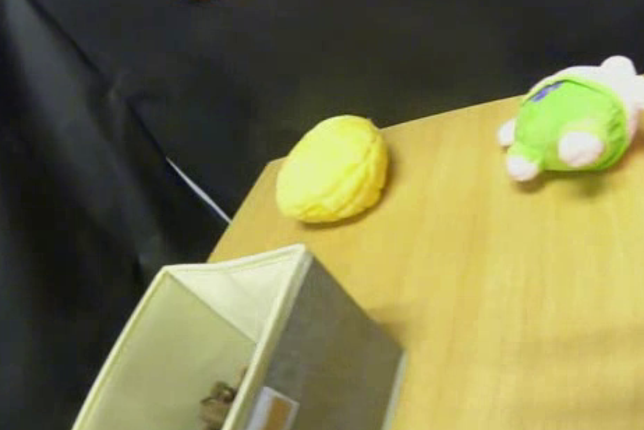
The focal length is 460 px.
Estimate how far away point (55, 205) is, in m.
0.843
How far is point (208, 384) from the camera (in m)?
0.404
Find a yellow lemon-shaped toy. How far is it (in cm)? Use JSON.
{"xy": [332, 169], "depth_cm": 57.4}
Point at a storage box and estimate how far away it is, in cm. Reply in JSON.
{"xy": [251, 316], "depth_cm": 40.3}
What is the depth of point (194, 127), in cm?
100.9
